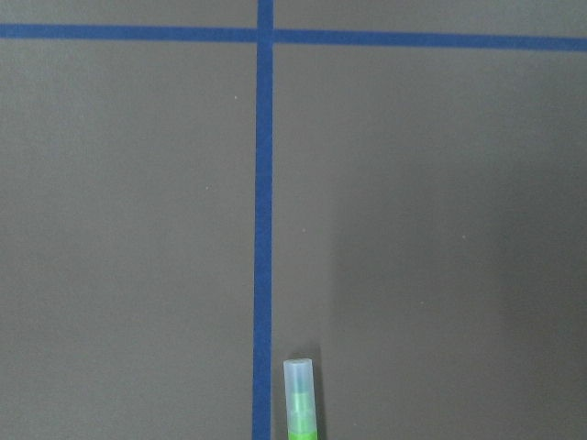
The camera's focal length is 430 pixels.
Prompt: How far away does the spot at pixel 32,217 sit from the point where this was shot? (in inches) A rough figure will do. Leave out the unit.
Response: 9

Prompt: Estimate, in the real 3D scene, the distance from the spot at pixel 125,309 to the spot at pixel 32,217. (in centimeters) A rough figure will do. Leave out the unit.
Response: 7

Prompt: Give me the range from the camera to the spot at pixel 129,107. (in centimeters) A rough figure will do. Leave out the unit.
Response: 25

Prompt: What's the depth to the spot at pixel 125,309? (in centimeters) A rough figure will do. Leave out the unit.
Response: 23

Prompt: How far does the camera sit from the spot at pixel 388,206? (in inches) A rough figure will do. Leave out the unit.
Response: 9

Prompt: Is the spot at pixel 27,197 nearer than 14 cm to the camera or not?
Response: no

